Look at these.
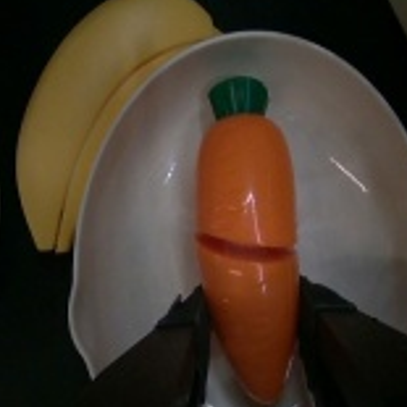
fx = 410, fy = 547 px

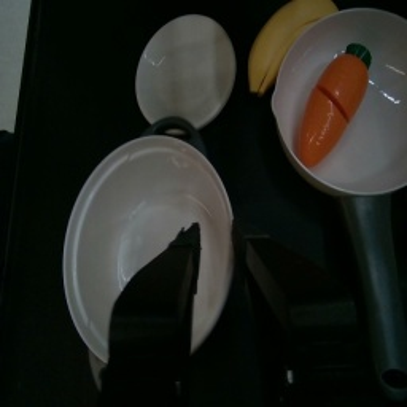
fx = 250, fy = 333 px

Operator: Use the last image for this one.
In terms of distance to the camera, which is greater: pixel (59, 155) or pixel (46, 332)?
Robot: Pixel (59, 155).
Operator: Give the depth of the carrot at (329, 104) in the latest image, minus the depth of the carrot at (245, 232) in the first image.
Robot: 6.3 centimetres.
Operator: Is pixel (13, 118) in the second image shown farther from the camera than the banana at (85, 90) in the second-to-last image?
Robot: Yes.
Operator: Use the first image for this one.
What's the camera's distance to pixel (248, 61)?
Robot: 15.0 centimetres.
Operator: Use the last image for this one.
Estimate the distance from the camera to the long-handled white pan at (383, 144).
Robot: 19.3 centimetres.
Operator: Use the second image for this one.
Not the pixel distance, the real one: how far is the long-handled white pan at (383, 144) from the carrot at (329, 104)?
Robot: 5.0 centimetres.
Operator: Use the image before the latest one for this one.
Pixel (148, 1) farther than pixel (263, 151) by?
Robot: 2.2 centimetres.
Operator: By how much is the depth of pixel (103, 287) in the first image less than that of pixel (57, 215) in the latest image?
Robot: 10.5 centimetres.
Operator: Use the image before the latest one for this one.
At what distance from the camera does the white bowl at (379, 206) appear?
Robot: 14.5 centimetres.
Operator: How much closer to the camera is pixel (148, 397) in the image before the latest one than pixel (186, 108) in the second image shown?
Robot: 16.2 centimetres.
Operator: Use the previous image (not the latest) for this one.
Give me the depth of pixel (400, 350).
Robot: 8.8 centimetres.
